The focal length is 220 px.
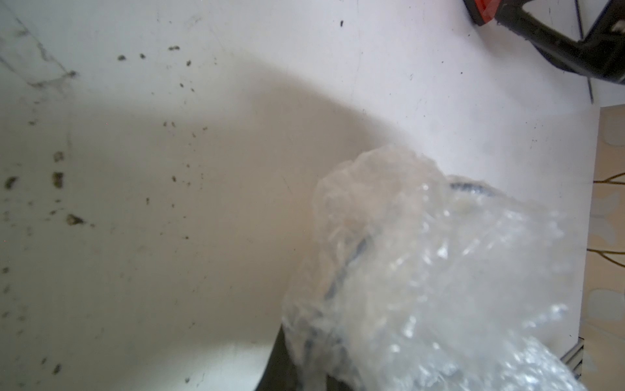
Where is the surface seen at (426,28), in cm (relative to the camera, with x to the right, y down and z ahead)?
(8.3, -11.2, 15.7)

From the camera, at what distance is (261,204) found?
0.343ft

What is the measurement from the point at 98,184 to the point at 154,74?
42mm

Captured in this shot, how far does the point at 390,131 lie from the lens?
0.143m

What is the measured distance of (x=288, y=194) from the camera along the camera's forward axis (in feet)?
0.364

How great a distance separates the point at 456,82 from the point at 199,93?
0.195 meters

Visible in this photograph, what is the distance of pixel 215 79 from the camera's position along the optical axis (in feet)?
0.302

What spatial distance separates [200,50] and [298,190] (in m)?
0.070

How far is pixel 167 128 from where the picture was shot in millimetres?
85

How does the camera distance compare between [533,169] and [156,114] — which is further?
[533,169]

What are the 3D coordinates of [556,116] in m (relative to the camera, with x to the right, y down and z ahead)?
(0.343, -0.102, 0.304)

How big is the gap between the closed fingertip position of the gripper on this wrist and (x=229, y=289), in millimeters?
39

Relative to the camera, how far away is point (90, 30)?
0.074 m

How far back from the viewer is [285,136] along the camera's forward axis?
108 mm

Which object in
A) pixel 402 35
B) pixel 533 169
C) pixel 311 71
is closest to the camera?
pixel 311 71

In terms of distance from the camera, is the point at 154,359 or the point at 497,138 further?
the point at 497,138

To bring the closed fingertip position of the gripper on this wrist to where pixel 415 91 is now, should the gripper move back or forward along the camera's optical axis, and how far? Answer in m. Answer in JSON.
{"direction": "forward", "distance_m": 0.059}

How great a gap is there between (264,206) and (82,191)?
6.4cm

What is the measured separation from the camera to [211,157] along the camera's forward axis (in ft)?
0.306

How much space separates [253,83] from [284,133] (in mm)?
25

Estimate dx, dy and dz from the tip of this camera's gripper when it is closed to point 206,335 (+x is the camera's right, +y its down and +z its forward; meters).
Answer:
(-0.047, 0.009, 0.003)

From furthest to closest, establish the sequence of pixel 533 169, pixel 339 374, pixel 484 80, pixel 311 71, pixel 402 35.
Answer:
pixel 533 169
pixel 484 80
pixel 402 35
pixel 311 71
pixel 339 374

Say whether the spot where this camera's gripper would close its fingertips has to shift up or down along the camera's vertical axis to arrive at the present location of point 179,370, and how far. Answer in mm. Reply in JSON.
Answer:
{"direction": "down", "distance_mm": 20}

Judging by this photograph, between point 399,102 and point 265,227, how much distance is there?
11.6 centimetres

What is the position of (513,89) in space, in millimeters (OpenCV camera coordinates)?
(217, -105, 233)

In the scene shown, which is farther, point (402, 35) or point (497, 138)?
point (497, 138)

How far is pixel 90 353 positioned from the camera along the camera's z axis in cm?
7.9
